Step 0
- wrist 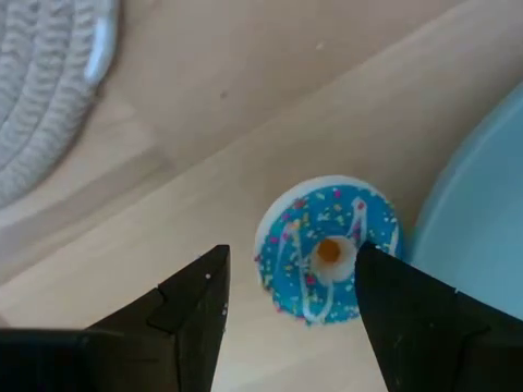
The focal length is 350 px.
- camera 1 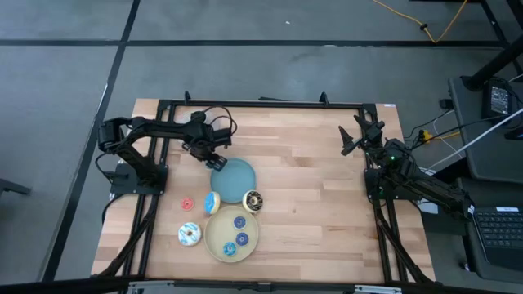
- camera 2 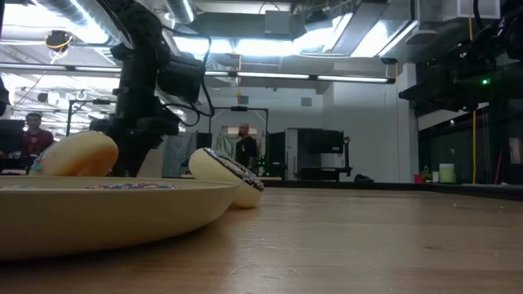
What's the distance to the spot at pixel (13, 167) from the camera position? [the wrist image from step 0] ~117 millimeters
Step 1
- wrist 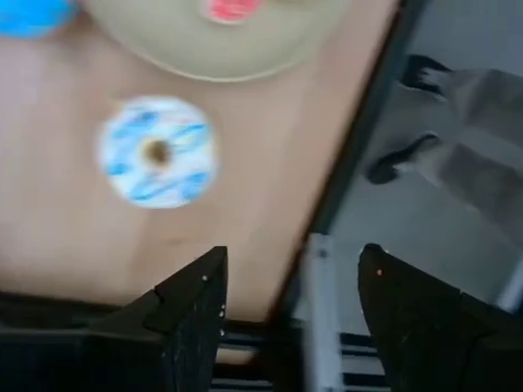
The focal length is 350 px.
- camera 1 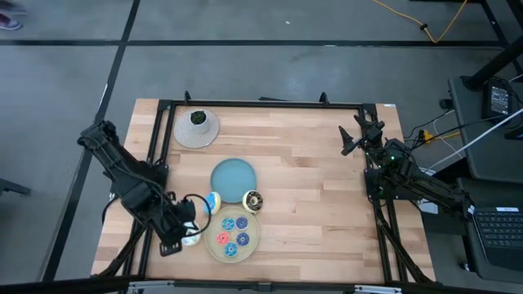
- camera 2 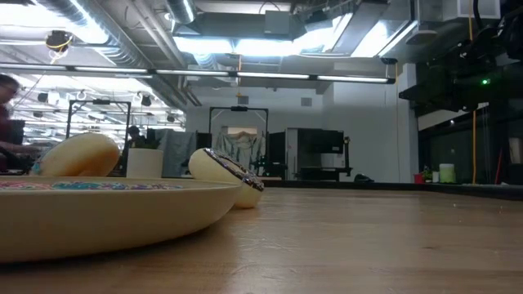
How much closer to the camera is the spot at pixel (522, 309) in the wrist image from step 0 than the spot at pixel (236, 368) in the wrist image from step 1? 221 millimeters
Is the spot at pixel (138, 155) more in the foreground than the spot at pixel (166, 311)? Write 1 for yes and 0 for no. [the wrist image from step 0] 0
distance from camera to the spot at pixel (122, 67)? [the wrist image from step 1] ~243 millimeters
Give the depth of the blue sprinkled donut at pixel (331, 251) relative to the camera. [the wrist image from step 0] ~105 millimeters
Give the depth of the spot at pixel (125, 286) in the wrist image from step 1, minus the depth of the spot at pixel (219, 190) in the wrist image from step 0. 176 millimeters
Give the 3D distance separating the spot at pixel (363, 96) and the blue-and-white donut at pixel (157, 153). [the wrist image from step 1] ~182 millimeters
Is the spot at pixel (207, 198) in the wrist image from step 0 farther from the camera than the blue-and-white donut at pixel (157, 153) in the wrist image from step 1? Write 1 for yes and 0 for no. 0
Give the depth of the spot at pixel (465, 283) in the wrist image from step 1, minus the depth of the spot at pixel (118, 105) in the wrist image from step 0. 1527 millimeters
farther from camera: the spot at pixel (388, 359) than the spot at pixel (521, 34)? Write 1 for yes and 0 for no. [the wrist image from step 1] 0
